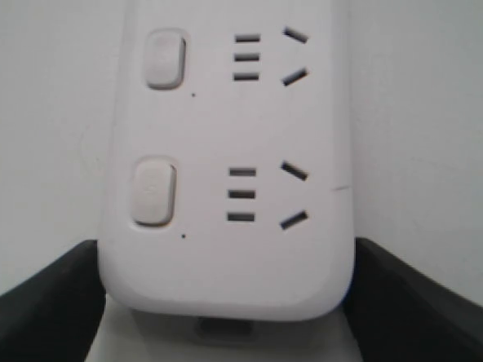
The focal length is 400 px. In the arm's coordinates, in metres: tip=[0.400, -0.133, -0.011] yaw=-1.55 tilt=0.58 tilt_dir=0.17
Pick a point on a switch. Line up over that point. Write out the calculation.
Switch: pixel (164, 57)
Spot straight below the gripper: (227, 284)
Offset right in the image ≈ -0.018 m
Offset up in the image ≈ 0.067 m
Image right, in the arm's axes = (cos(yaw), sin(yaw)) = (cos(-1.55), sin(-1.55)) = (0.021, -1.000)
Image up, in the arm's axes = (-sin(yaw), cos(yaw)) = (1.000, 0.021)
Move = offset right × image right + offset up × image up = -0.018 × (0.021, -1.000) + 0.067 × (1.000, 0.021) = (0.067, 0.019) m
Goal = tip + move = (0.400, -0.133) + (0.067, 0.019) = (0.467, -0.114) m
Distance to move = √(0.067² + 0.019²) = 0.070 m
Already lined up (within 0.02 m)? 0.070 ≥ 0.02, so no
